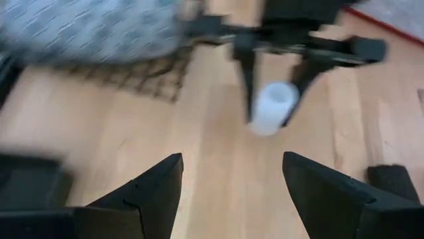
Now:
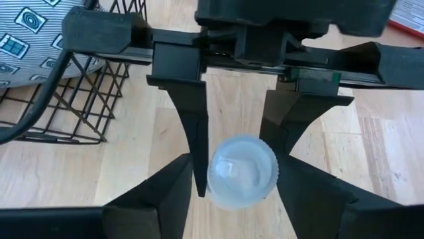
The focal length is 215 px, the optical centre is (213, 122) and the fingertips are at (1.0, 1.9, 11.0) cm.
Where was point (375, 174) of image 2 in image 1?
[369, 141]
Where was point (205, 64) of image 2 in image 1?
[253, 46]
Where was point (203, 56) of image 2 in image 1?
[253, 40]
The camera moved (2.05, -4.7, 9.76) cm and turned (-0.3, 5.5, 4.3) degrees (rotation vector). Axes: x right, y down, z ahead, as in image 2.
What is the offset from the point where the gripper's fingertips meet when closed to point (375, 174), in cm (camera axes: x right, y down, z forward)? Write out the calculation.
Same point in image 1: (369, 141)
Lens distortion: small
Corrected for the turn = (369, 141) rotated by (0.3, -5.5, -4.3) degrees = (340, 128)
Disparity in y = 128 - 174 = -46 px
Pixels from centre = 128 - 122 = 6 px
Depth = (focal length × move down - pixels from centre × move ahead) / disparity = (215 × (-4.7) - 6 × 9.76) / (-46) = (-1010.5 - 58.56) / (-46) = -1069.06 / (-46) = 23.2 cm
Right of the camera ≈ 17.7 cm
Down from the camera ≈ 5.8 cm
Offset = (right, down, depth) - fingertips = (17.7, 5.8, 23.2) - (1.0, 1.9, 11.0) = (16.7, 3.9, 12.2) cm
Is that point where the fingertips would close? no
